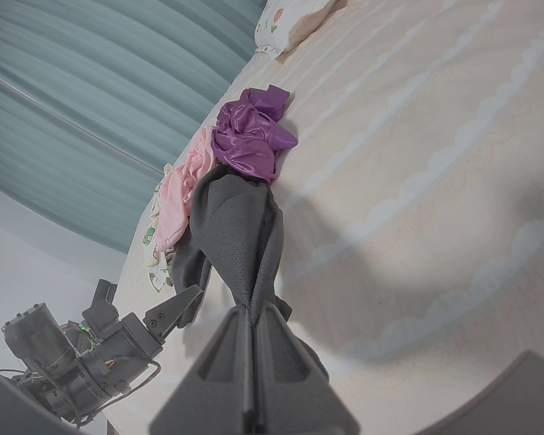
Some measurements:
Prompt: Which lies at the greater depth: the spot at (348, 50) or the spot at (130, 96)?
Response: The spot at (130, 96)

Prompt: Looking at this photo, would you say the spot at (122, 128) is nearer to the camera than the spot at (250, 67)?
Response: No

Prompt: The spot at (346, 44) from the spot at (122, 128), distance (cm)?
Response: Approx. 172.7cm

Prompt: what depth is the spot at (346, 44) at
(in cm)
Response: Approx. 25.7cm

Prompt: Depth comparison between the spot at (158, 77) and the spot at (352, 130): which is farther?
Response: The spot at (158, 77)

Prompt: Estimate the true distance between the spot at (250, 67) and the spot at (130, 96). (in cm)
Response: Approx. 106.1cm

